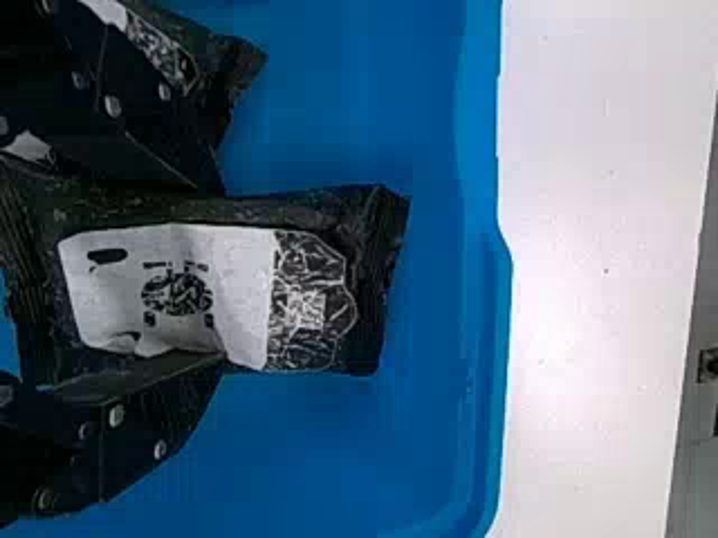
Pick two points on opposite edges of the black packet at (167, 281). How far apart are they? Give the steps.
Actual span ≈ 12.4 cm
Edge pixels: (3, 268), (384, 300)
Span in the image = √((384 − 3)² + (300 − 268)²) = 382 px
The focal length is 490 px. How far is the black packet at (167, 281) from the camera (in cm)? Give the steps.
Distance = focal length × actual span / span in the image = 490 × 12.4 / 382 = 15.9 cm
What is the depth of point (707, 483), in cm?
154.6
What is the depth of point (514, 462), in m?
0.275
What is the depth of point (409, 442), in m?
0.205
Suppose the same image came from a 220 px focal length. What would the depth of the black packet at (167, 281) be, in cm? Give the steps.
Distance = focal length × actual span / span in the image = 220 × 12.4 / 382 = 7.1 cm
